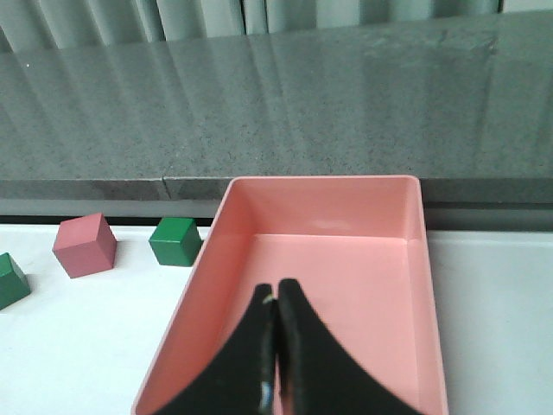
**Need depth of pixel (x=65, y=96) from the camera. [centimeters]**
89.3 centimeters

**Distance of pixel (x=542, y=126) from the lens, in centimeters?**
58.3 centimeters

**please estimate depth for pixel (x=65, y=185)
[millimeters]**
644 millimeters

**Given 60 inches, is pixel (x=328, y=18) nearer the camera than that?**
yes

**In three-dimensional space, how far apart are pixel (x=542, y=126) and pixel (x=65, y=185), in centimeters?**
68.5 centimeters

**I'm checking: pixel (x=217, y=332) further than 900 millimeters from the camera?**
no

